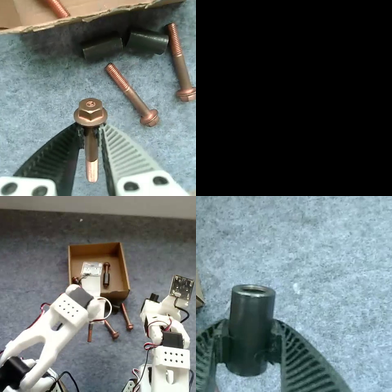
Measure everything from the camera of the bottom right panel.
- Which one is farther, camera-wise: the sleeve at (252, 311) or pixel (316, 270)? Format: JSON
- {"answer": "pixel (316, 270)"}
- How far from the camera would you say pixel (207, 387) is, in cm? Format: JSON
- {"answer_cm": 8.5}
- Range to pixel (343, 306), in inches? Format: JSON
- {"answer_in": 8.3}
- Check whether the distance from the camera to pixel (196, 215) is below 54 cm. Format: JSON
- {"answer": true}
